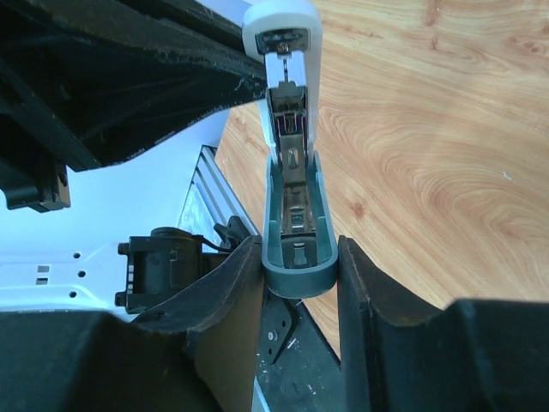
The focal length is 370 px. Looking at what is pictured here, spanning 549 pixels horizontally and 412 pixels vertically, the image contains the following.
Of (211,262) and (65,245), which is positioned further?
(65,245)

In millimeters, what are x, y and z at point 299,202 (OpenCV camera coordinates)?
(11, -1, 154)

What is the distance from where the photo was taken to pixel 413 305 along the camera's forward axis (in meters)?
0.078

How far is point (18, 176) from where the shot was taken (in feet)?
0.386

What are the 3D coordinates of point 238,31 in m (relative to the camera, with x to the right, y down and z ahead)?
(-0.013, -0.067, 0.141)

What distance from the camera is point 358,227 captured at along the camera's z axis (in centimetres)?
31.4

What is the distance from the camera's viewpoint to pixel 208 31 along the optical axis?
13.1 centimetres

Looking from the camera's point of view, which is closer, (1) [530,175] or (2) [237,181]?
(1) [530,175]

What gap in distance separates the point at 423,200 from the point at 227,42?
18.4 centimetres

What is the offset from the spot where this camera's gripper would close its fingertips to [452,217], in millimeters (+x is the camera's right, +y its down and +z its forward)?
(115, -9, 89)

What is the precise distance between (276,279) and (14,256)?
1.068 ft

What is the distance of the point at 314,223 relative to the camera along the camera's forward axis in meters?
0.147

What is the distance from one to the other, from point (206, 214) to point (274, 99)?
1.626 feet

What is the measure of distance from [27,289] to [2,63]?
1.001 feet

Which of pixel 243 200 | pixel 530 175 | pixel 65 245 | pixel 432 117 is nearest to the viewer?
pixel 530 175

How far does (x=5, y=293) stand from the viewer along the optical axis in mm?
327

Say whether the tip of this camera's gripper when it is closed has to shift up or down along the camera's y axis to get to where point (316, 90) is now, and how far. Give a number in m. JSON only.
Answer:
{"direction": "up", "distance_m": 0.063}

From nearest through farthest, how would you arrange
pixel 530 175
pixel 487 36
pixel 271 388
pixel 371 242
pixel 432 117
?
pixel 530 175, pixel 487 36, pixel 432 117, pixel 371 242, pixel 271 388

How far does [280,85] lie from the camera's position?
5.12 inches

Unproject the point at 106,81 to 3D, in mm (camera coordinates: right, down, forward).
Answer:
(-55, -41, 123)

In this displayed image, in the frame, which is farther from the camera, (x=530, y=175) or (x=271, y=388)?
(x=271, y=388)

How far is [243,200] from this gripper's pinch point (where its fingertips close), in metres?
0.370

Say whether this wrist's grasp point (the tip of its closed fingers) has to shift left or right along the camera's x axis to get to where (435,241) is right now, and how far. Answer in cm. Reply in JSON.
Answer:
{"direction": "right", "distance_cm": 10.8}

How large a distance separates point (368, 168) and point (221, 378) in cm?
26.0

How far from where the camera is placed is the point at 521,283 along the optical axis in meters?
0.197

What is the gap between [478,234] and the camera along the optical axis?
0.726 ft

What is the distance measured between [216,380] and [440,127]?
0.239m
